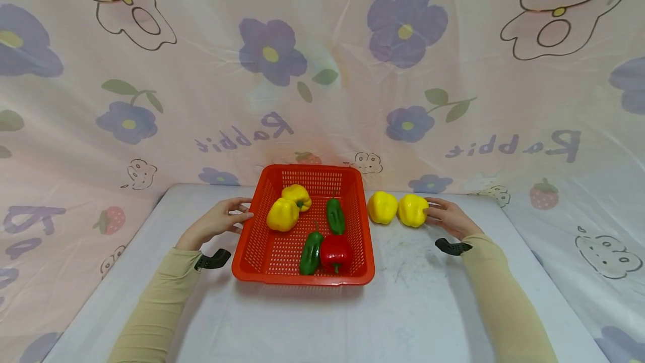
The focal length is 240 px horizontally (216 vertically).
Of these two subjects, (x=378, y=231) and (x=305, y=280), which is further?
(x=378, y=231)

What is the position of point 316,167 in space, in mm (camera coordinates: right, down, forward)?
(-13, -39, 635)

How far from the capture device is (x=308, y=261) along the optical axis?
1.693 feet

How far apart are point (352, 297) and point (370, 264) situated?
0.113 meters

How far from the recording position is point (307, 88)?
0.444 m

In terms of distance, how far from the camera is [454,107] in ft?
1.512

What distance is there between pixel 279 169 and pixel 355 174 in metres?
0.207

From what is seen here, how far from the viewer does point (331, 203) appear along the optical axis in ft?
2.092

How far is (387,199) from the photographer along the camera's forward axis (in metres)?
0.625

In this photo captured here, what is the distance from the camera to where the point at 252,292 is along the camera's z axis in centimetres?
49.1

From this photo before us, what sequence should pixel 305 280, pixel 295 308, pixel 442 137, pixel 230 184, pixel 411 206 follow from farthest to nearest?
1. pixel 230 184
2. pixel 411 206
3. pixel 442 137
4. pixel 295 308
5. pixel 305 280

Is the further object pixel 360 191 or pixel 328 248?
pixel 360 191

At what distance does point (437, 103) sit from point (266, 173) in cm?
43.2

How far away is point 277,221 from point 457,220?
0.407 m

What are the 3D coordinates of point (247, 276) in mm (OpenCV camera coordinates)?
(-132, 190, 423)

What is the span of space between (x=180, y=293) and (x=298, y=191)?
0.344 metres

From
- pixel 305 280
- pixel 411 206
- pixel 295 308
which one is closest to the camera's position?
pixel 305 280

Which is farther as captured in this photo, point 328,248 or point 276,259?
point 276,259

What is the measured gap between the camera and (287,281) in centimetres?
41.4

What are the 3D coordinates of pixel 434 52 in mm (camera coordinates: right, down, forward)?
(183, -228, 377)

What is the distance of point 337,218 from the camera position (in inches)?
23.79

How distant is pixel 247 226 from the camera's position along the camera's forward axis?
49.9 cm

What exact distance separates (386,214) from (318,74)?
0.394 m
